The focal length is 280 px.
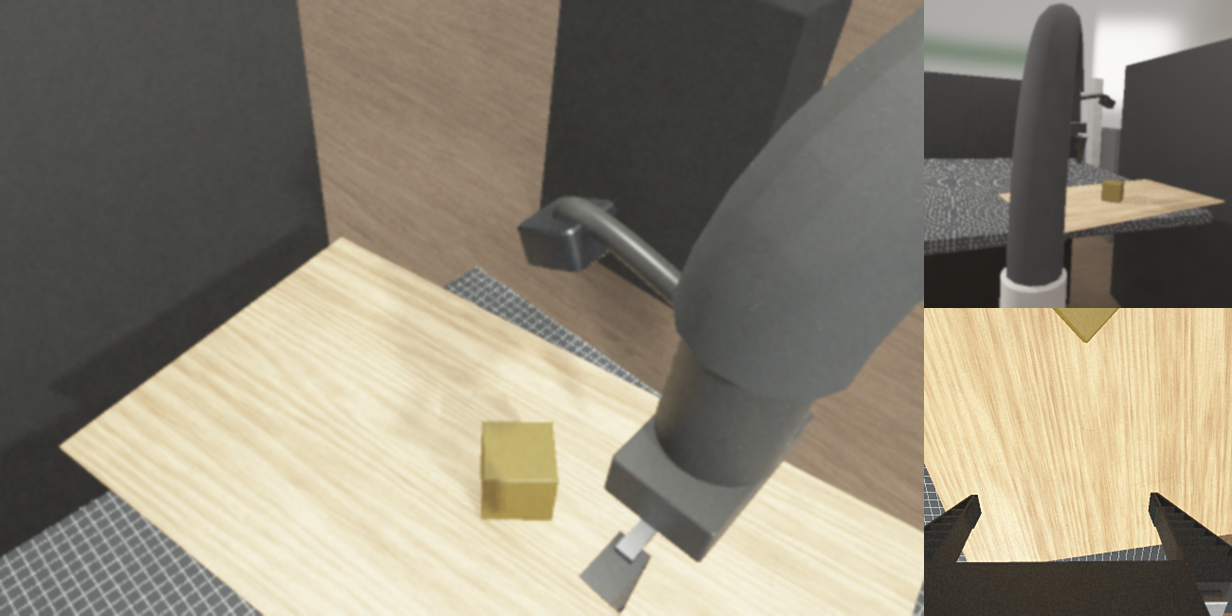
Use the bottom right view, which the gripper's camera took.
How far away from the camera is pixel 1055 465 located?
292 mm

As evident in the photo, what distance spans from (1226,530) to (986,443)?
0.965 feet

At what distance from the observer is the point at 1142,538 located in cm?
33.6

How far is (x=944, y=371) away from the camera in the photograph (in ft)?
0.822

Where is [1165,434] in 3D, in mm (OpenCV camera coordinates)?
(89, -27, 283)

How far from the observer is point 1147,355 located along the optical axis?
0.252 m

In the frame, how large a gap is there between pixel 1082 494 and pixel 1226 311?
215 mm

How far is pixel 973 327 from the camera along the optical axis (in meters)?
0.237

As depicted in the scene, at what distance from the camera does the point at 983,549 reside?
334 millimetres

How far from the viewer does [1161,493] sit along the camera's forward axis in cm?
31.1

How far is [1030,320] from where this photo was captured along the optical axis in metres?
0.237

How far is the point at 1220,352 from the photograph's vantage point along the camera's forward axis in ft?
0.832

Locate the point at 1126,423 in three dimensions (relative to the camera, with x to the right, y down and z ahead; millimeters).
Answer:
(48, -37, 277)

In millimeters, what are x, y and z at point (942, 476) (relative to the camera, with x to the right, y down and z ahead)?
(-144, 15, 292)
